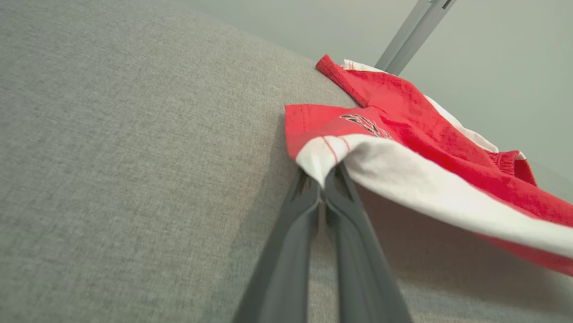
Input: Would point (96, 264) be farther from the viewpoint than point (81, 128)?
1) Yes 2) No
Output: 2
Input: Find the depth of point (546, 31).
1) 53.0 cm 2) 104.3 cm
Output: 1
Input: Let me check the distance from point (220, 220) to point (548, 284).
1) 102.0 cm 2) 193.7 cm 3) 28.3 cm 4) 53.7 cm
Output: 3
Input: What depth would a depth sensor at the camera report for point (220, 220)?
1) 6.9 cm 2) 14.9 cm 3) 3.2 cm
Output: 2
